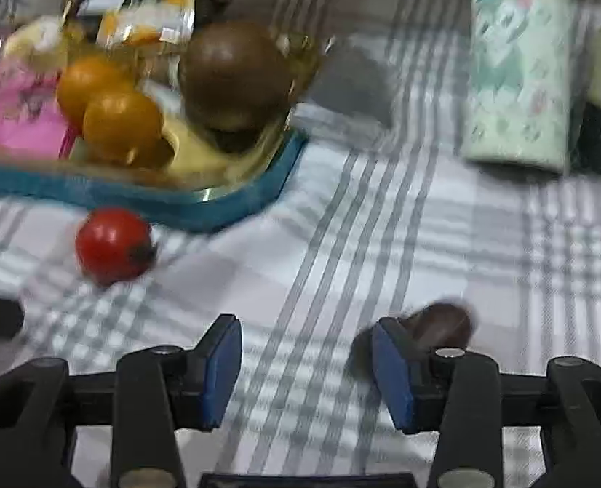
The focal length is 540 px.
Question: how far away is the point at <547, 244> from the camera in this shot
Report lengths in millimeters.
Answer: 247mm

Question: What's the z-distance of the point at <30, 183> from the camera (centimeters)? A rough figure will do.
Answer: 26cm

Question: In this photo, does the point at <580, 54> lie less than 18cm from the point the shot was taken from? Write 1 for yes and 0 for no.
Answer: 0

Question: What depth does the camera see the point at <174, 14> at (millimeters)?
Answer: 371mm

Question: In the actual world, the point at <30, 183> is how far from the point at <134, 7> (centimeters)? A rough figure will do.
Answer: 20cm

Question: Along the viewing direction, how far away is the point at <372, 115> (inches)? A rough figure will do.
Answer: 12in

